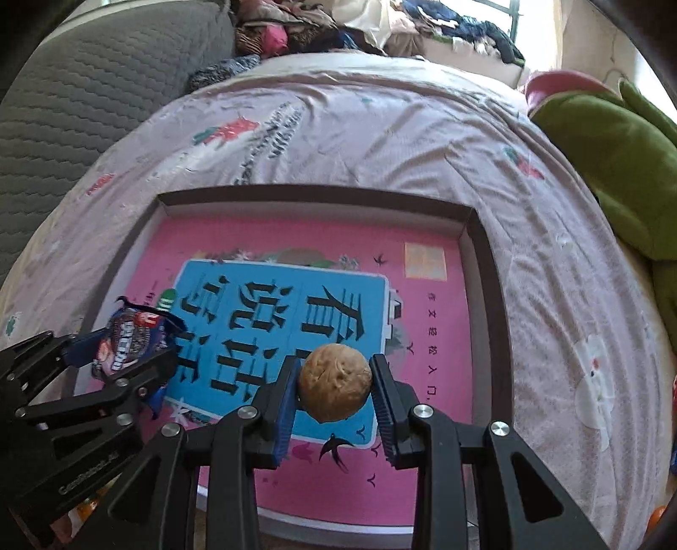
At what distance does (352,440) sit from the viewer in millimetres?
126

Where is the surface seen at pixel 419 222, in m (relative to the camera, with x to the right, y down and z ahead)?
(0.067, -0.059, 0.195)

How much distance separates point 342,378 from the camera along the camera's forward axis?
0.097 m

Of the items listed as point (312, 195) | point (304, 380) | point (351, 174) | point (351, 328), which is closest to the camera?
point (304, 380)

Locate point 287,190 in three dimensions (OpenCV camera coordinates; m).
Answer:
(-0.039, -0.086, 0.197)

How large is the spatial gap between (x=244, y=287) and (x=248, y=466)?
0.463 feet

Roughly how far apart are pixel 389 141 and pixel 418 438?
1.046 feet

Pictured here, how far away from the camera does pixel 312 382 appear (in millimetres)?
97

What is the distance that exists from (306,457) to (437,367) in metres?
0.092

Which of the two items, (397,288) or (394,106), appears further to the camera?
(394,106)

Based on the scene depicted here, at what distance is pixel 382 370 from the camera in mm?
96

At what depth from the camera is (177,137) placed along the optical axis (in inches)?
13.07

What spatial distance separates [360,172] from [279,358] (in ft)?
0.652

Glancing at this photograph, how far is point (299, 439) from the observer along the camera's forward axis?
127 millimetres

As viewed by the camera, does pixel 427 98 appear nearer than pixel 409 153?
No

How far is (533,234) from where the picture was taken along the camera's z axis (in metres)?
0.200

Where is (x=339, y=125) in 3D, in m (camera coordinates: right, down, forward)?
(0.005, -0.234, 0.301)

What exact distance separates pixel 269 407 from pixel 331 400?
0.028 meters

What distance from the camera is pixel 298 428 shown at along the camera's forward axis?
5.14 inches

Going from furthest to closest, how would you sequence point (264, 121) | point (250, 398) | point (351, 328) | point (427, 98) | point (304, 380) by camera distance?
point (427, 98), point (264, 121), point (351, 328), point (250, 398), point (304, 380)

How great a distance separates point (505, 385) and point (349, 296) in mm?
113

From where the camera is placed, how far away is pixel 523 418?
12.2 centimetres
